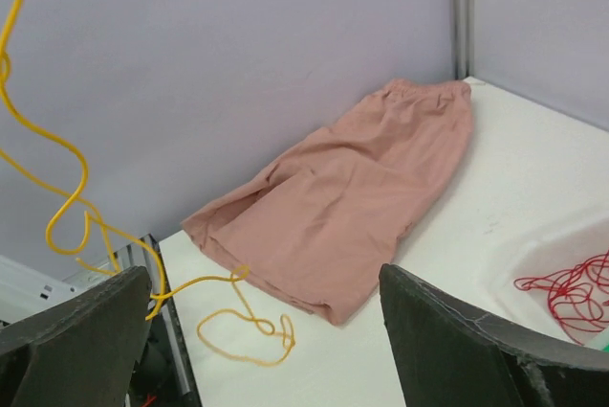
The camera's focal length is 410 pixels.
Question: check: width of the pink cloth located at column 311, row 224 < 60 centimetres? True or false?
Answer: True.

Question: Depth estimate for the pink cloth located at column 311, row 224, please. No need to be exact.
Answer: 66 centimetres.

